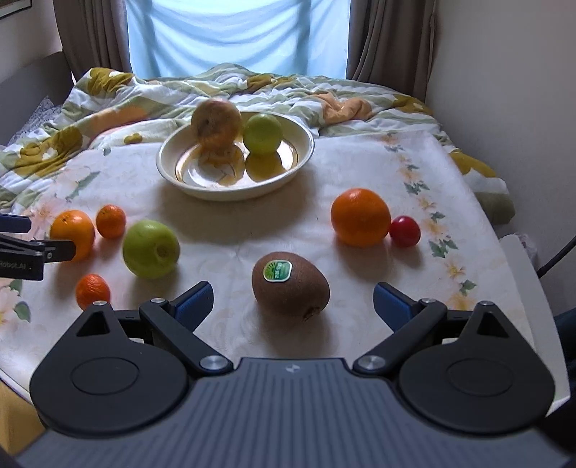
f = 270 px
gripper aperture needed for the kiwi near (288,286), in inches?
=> 2.2 in
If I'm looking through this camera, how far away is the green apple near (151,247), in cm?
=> 19.2 cm
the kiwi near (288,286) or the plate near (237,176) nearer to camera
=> The kiwi
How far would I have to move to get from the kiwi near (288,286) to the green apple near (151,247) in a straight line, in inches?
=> 4.5 in
